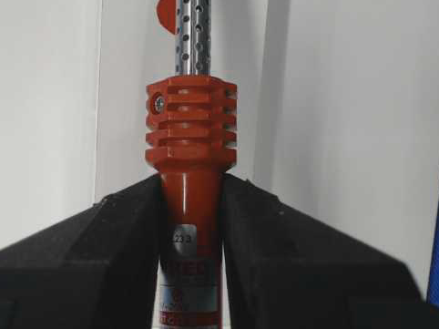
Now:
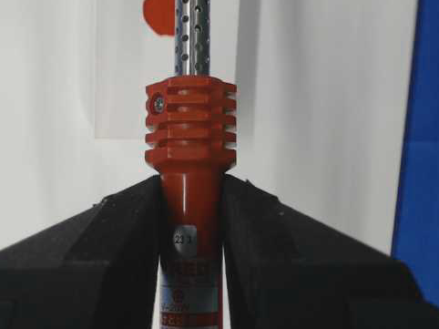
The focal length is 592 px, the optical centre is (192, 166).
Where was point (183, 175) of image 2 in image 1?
moved
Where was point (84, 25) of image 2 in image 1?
[80, 188]
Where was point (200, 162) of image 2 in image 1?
moved
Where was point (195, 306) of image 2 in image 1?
moved
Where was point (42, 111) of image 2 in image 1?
hidden
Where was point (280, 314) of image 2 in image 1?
on the gripper
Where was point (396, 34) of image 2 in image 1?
[419, 191]
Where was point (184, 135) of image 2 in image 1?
moved
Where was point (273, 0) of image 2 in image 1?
[287, 158]
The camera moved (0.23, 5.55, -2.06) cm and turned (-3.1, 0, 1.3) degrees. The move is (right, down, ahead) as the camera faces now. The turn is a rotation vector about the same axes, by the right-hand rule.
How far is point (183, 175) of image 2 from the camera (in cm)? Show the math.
In image 1: it moved, so can't triangulate
Depth by eye ≈ 14.8 cm
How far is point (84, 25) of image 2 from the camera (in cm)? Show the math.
In image 1: (80, 188)
Lens distortion: small
Corrected for the turn = (80, 188) rotated by (3.1, 0, -1.3) degrees = (80, 158)
Shift in y = 158 - 25 = 133 px
Pixels from centre = 158 - 166 = -8 px
Depth = (focal length × move down - pixels from centre × move ahead) / shift = (592 × 5.55 - (-8) × (-2.06)) / 133 = (3285.6 - 16.48) / 133 = 3269.12 / 133 = 24.6 cm
